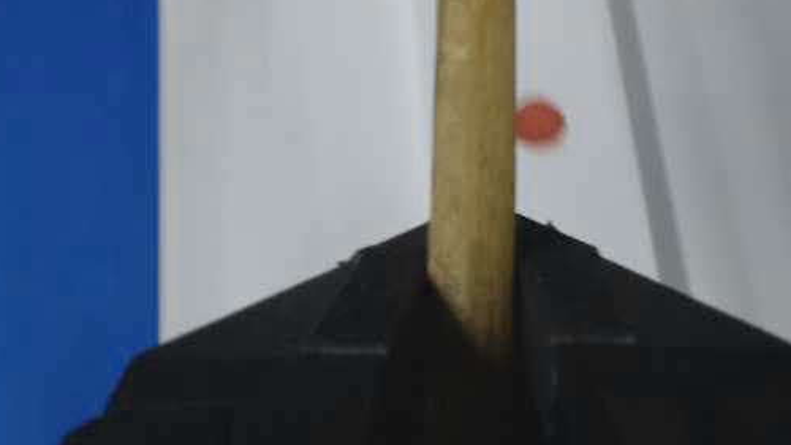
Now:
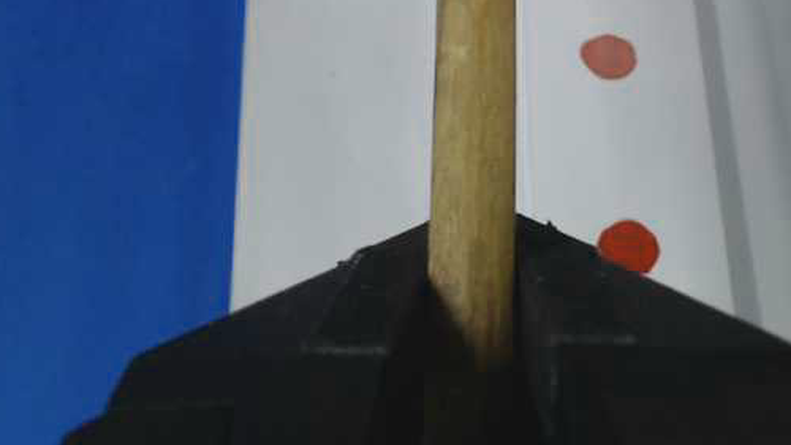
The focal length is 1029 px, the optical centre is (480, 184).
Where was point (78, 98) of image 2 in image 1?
[7, 32]
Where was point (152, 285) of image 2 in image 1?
[88, 200]
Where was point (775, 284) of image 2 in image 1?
[686, 163]
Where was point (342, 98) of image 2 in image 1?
[264, 18]
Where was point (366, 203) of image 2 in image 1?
[291, 113]
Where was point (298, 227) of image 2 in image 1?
[227, 138]
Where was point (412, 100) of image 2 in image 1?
[331, 16]
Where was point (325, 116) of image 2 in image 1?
[248, 35]
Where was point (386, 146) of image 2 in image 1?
[309, 59]
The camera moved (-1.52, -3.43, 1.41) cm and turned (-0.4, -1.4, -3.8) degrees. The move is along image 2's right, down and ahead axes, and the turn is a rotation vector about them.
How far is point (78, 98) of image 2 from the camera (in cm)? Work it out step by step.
Match in image 1: (7, 32)
Lens distortion: small
With the camera's turn undone = (7, 32) rotated by (0.4, 1.4, 3.8) degrees = (48, -4)
Shift in y = -4 - 98 = -102 px
Pixels from centre = -4 - 184 = -188 px
Depth = (focal length * move down - pixels from centre * move ahead) / shift = (1029 * (-3.43) - (-188) * 1.41) / (-102) = (-3529.47 - (-265.08)) / (-102) = -3264.39 / (-102) = 32.0 cm
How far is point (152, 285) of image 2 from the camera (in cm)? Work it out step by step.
Match in image 1: (88, 200)
Lens distortion: small
With the camera's turn undone = (88, 200) rotated by (0.4, 1.4, 3.8) degrees = (117, 168)
Shift in y = 168 - 285 = -117 px
Pixels from centre = 168 - 184 = -16 px
Depth = (focal length * move down - pixels from centre * move ahead) / shift = (1029 * (-3.43) - (-16) * 1.41) / (-117) = (-3529.47 - (-22.56)) / (-117) = -3506.91 / (-117) = 30.0 cm
